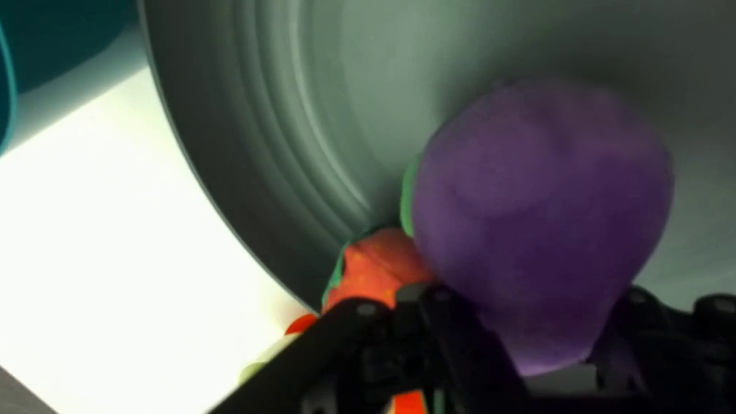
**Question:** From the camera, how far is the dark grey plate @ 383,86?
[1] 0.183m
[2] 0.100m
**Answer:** [1]

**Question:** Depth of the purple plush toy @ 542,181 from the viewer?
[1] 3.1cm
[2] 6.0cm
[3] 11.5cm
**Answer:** [3]

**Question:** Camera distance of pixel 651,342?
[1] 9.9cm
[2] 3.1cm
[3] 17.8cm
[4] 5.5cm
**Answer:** [1]

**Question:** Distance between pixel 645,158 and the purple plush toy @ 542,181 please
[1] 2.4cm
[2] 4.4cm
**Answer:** [1]

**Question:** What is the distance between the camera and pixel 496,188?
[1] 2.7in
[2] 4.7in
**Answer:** [2]

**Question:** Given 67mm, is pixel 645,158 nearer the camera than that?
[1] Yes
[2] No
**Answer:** [2]

